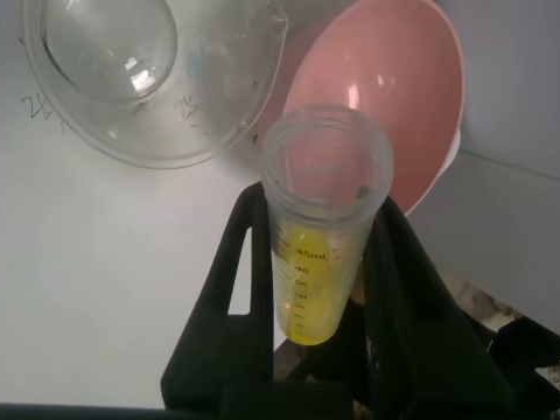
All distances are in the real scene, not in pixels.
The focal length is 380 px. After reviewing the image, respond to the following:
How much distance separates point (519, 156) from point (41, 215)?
1.320 ft

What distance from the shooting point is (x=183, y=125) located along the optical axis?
241mm

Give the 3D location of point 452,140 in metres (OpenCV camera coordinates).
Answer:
(0.124, -0.050, 0.272)

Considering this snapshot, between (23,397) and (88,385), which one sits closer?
(23,397)

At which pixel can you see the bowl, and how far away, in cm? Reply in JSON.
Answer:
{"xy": [380, 95], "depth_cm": 28.6}

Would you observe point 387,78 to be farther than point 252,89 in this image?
Yes

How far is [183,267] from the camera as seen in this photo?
0.928 feet

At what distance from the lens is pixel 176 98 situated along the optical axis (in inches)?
9.15

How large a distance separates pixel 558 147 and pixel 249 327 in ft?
1.16

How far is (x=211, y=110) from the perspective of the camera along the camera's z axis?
0.810 feet

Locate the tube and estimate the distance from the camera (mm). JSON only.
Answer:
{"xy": [314, 252], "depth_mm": 108}

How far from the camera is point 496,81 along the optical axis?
316mm

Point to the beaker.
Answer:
(146, 70)

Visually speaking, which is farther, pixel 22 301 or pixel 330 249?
pixel 22 301

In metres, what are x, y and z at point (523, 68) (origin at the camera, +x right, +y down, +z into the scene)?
(0.188, -0.109, 0.289)

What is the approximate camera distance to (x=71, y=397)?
0.904 ft

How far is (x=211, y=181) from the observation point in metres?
0.27

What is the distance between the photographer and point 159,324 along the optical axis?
0.957 ft

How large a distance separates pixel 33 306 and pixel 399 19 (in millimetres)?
289
